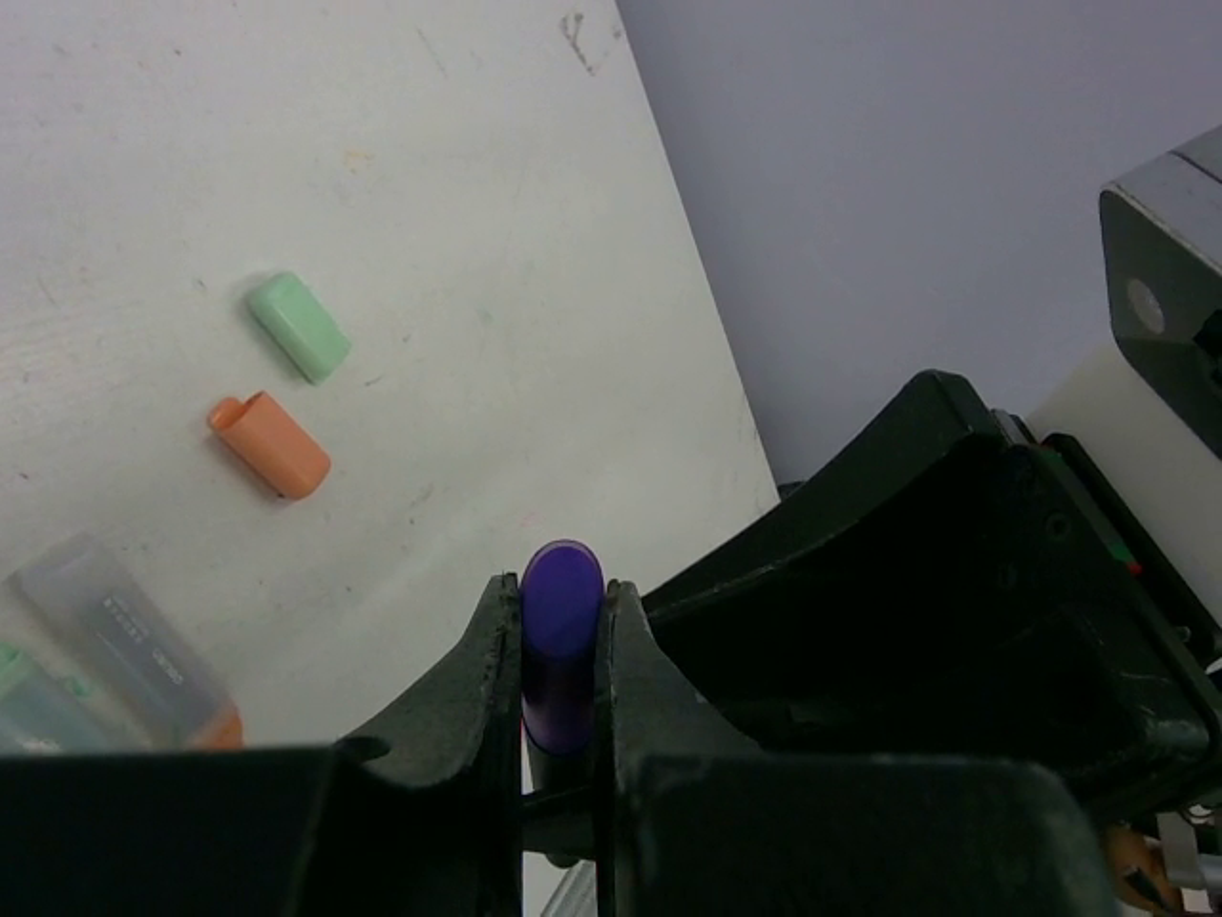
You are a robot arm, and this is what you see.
The loose green cap seen at (298,325) — real length? Round it. approx. 4 centimeters
Is the loose green cap seen at (298,325) more than 4.8 centimeters wide, edge to edge? Answer yes or no. no
What's the z-distance of the loose orange cap seen at (272,444) from the camera? Round it. approx. 28 centimeters
Which is nearer to us in this shot, the purple cap seen at (562,610) or the loose green cap seen at (298,325)? the purple cap
